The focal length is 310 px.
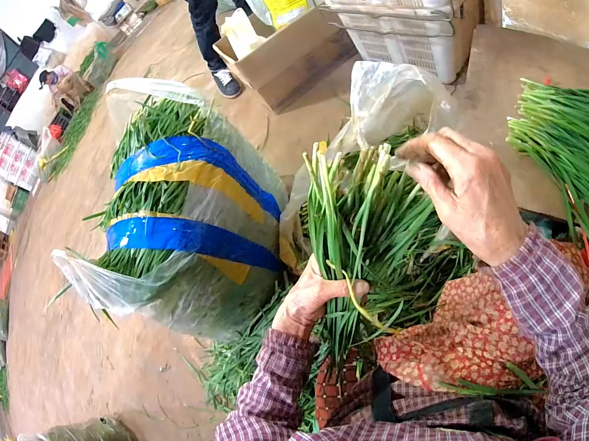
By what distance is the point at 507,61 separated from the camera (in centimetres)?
44.0

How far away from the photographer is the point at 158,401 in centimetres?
102.5

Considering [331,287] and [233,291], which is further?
[233,291]

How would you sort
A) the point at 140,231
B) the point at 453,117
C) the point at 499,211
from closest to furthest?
1. the point at 499,211
2. the point at 453,117
3. the point at 140,231

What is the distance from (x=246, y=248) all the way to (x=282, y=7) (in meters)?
0.966

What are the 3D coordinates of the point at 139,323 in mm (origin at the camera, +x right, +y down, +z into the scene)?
(-718, 470, 1231)

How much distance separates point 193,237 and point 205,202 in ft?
0.235

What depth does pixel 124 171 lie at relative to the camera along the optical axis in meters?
0.636

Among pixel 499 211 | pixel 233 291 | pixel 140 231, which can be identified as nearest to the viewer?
pixel 499 211

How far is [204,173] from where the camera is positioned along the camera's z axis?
57.1 centimetres

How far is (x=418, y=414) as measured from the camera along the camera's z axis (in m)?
0.332

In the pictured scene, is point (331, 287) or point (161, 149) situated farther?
point (161, 149)

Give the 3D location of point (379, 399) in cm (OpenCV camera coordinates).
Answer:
(11.4, 26.2, 37.9)

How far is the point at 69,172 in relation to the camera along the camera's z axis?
252.0 cm

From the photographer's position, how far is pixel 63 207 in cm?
215.3

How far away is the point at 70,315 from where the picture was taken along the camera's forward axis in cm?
153.6

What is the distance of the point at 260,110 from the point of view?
1.335m

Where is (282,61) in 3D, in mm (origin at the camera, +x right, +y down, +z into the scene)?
(-57, -592, 1050)

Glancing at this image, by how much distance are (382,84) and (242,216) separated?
0.393 m

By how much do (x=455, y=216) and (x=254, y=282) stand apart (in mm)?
601

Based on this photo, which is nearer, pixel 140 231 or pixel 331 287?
pixel 331 287

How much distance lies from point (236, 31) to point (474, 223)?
1.143 meters

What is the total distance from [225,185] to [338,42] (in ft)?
2.670
